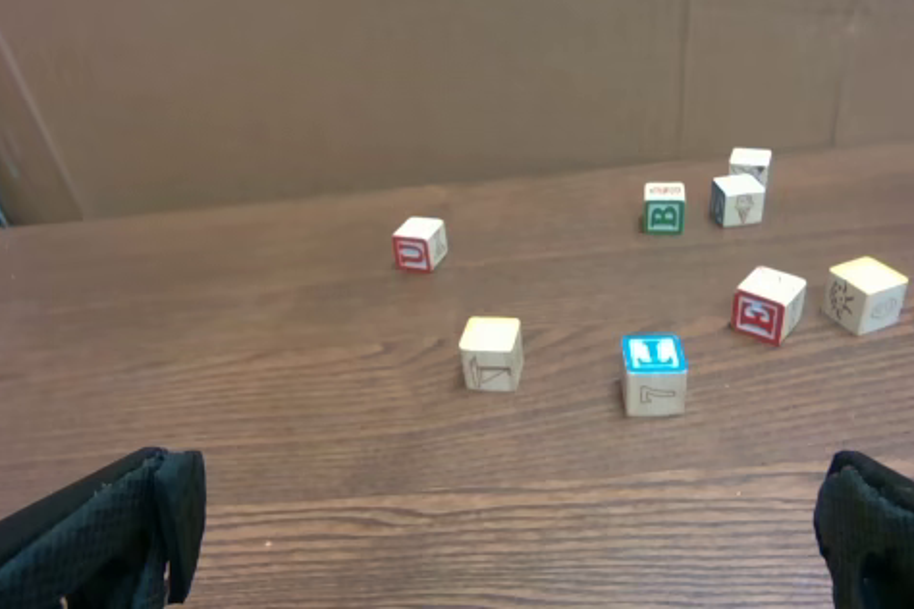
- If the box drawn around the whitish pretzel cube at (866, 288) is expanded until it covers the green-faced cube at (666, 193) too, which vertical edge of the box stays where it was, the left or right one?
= right
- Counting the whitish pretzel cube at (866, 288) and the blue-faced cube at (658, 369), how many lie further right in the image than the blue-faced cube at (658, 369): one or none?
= one
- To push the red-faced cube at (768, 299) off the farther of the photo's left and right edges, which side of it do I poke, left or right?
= right
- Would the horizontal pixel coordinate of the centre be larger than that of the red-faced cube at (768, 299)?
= no
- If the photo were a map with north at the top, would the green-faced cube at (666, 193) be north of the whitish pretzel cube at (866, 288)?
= yes
